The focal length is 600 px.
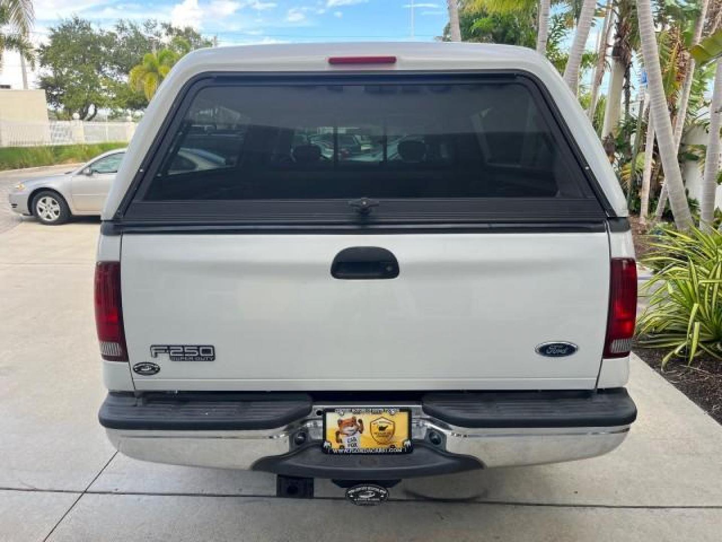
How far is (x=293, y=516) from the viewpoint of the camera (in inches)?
115

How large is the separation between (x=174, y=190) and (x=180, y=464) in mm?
1069

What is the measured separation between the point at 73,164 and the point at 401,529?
25992 millimetres

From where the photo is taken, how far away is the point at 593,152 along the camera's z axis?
2.31 metres

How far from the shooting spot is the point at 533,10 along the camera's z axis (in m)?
12.8

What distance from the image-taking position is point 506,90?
2402 mm

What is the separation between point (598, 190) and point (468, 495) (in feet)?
5.59

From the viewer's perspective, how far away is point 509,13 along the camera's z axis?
14.0 meters

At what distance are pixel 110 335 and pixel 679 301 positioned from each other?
14.2 feet

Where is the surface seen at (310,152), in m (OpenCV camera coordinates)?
(-0.21, -0.49, 2.49)

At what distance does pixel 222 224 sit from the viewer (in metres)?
2.22

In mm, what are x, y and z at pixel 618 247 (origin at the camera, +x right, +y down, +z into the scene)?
(947, -86, 2211)

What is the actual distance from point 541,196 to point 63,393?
3559 millimetres

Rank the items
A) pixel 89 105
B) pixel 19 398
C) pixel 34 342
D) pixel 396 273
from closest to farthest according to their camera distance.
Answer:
pixel 396 273 → pixel 19 398 → pixel 34 342 → pixel 89 105

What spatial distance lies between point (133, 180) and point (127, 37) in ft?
189

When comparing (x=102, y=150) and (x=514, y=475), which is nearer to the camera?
(x=514, y=475)

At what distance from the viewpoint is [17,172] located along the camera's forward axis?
21016 millimetres

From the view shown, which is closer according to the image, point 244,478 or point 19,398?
point 244,478

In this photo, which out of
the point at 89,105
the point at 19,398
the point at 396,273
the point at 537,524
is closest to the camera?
the point at 396,273

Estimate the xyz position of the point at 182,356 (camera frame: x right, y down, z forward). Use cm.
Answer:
(-68, 32, 228)

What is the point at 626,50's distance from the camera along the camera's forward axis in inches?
464

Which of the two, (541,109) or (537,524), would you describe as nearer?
(541,109)

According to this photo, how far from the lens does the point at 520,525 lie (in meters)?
2.86
